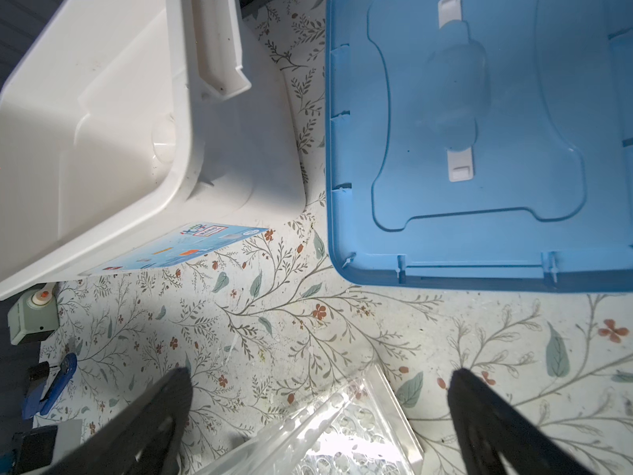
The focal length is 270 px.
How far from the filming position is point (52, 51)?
27.6cm

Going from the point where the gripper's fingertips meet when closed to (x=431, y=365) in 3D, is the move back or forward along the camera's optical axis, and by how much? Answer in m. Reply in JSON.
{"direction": "forward", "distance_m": 0.134}

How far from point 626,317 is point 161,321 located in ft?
1.65

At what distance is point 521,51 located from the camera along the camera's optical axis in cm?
21.1

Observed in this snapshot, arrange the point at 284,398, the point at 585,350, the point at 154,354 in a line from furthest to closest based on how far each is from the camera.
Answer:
the point at 154,354 > the point at 284,398 > the point at 585,350

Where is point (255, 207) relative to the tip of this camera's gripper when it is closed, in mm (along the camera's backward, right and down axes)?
(-129, -51, -72)

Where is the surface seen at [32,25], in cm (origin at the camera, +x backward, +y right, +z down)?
(-43.1, -46.2, -32.4)

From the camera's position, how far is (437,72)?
241mm

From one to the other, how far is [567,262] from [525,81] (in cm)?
13.6

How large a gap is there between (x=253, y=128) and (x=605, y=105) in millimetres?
260

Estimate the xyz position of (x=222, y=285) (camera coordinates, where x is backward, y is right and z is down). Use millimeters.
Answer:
(-355, -124, 59)

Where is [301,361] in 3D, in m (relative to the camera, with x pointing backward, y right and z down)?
(-0.290, -0.017, 0.125)

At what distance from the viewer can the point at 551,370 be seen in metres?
0.19

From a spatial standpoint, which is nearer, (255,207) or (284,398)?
(255,207)

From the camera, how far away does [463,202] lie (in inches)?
8.79

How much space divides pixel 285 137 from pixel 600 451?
337 mm

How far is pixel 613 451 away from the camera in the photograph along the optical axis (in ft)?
0.57

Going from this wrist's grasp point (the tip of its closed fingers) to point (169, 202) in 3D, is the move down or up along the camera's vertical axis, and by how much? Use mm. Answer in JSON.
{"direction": "up", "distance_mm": 66}

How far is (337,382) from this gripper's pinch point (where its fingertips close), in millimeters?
196

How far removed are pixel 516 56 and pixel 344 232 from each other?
0.656 ft

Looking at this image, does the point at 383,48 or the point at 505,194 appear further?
the point at 383,48

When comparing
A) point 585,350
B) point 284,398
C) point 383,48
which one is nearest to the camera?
point 585,350

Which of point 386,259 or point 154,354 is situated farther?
point 154,354

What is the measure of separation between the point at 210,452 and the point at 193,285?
0.20 m

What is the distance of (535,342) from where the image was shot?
197 mm

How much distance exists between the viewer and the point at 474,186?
0.723 feet

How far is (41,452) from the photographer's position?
256 mm
